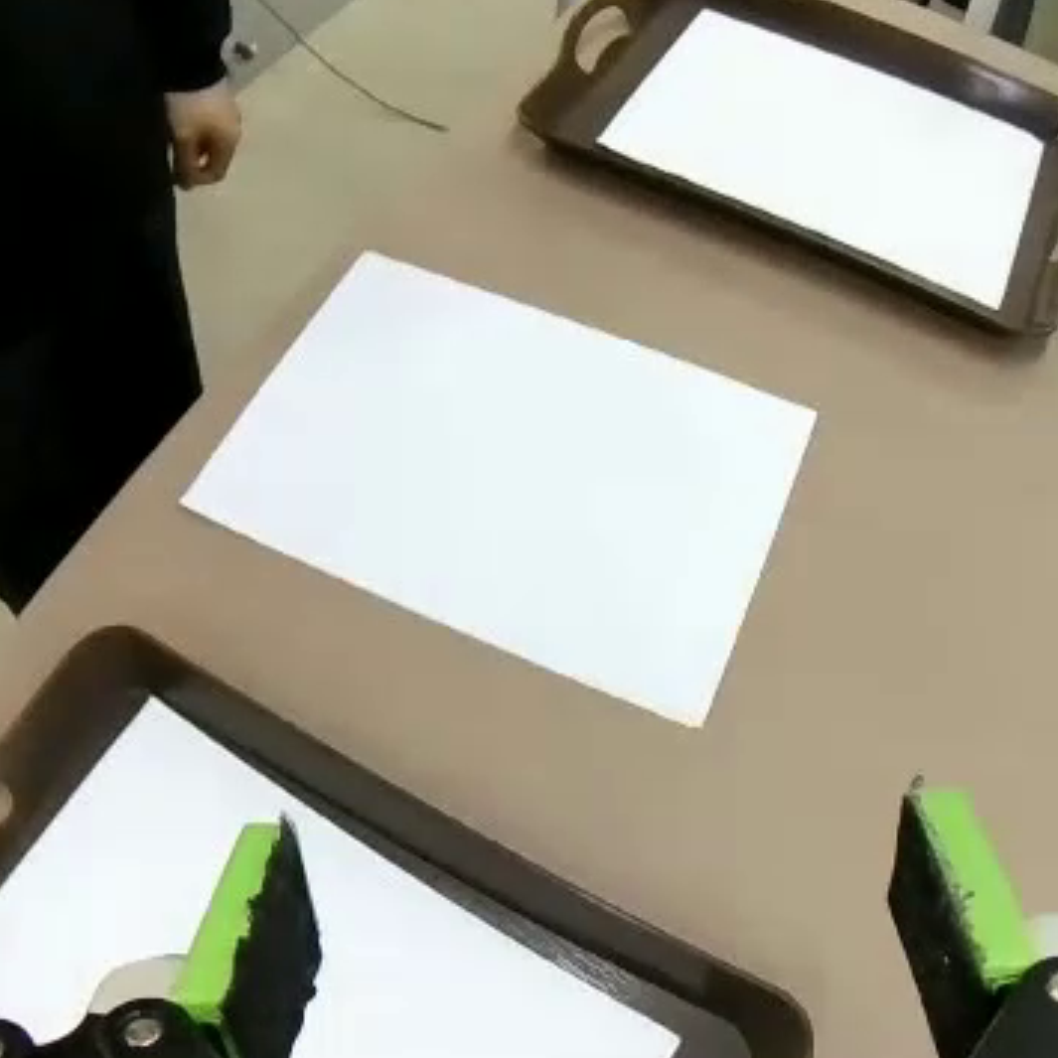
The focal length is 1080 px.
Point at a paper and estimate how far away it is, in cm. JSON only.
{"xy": [555, 490], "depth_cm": 58.4}
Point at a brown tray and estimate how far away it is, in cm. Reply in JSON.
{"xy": [576, 102], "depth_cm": 74.5}
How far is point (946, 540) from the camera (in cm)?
57.5
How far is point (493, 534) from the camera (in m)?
0.568
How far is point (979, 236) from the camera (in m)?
0.696
